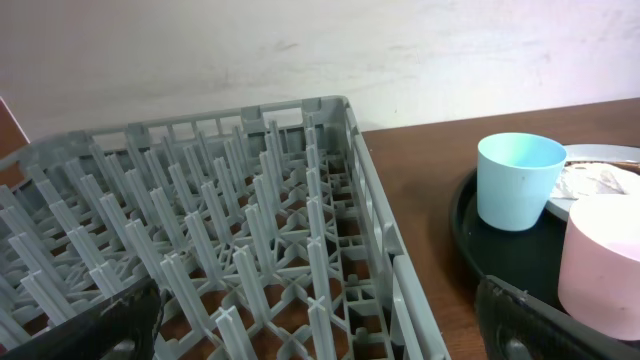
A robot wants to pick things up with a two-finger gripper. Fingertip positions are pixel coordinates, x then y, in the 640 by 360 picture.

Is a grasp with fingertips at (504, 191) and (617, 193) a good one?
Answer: No

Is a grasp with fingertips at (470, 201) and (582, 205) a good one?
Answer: No

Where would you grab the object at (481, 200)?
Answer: [[467, 167], [568, 183]]

